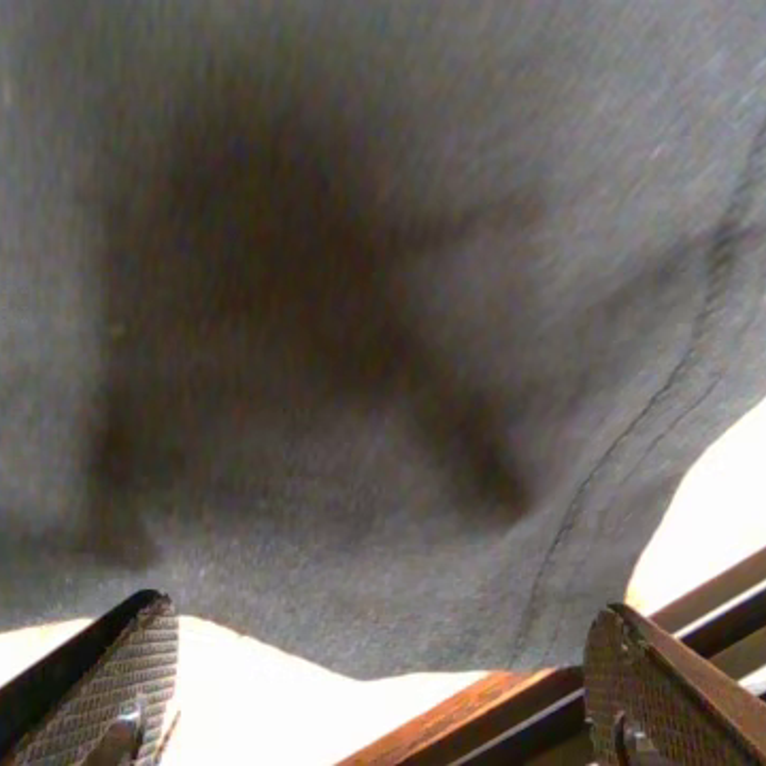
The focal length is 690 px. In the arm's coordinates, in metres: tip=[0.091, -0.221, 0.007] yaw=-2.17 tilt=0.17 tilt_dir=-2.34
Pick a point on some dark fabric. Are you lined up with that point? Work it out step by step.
Dark fabric: at (264, 307)
Going straight down, the gripper lands at: (369, 568)
Gap right in the picture ≈ -0.013 m
Gap up in the picture ≈ 0.042 m
Picture right, in the arm's axes = (cos(yaw), sin(yaw)) = (cos(-2.17), sin(-2.17)) = (-0.564, -0.826)
Picture up, in the arm's axes = (-sin(yaw), cos(yaw)) = (0.826, -0.564)
Move = gap right × picture right + gap up × picture up = -0.013 × (-0.564, -0.826) + 0.042 × (0.826, -0.564) = (0.042, -0.013) m
Target = tip + move = (0.091, -0.221) + (0.042, -0.013) = (0.133, -0.234) m
Distance to move = √(0.042² + (-0.013)²) = 0.044 m
Lined up (within 0.02 m)? 0.044 ≥ 0.02, so no
